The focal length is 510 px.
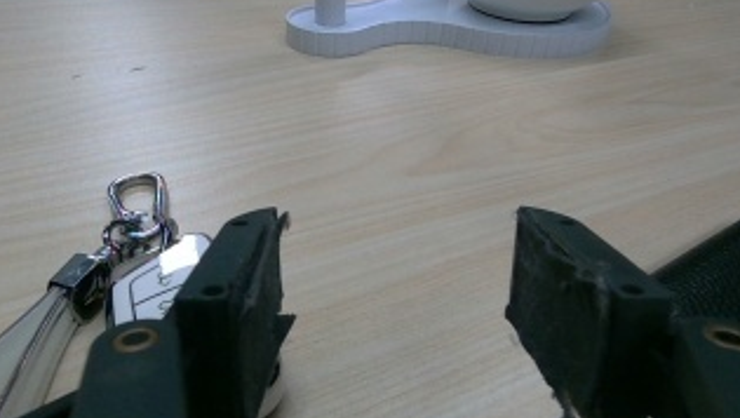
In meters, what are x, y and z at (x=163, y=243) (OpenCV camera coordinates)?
(-0.073, 0.012, 0.179)

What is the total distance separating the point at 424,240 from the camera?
197mm

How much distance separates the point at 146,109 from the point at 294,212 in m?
0.113

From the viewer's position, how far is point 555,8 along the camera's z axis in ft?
1.111

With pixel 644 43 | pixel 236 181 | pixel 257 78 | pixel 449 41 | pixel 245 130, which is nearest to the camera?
pixel 236 181

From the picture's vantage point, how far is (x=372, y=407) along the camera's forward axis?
0.466 feet

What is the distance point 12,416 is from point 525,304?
130mm

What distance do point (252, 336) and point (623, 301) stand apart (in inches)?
2.09

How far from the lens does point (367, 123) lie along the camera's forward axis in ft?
0.863

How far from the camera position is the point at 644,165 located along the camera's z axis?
9.86 inches

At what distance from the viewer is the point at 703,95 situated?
0.319 meters

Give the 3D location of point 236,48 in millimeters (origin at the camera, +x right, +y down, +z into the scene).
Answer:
(-86, -104, 326)

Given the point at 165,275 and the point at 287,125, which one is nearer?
the point at 165,275

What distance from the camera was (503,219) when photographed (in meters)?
0.211

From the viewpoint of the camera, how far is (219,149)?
0.769 feet

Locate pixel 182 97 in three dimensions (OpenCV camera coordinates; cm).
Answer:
(-10.1, -6.0, 26.9)

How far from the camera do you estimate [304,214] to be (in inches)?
8.01

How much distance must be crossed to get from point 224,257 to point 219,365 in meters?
0.018

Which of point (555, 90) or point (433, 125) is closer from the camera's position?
point (433, 125)

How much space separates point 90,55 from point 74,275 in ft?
0.676

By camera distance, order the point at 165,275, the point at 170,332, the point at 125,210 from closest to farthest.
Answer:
the point at 170,332, the point at 165,275, the point at 125,210

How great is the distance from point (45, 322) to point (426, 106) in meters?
0.206

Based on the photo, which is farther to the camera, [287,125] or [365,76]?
[365,76]
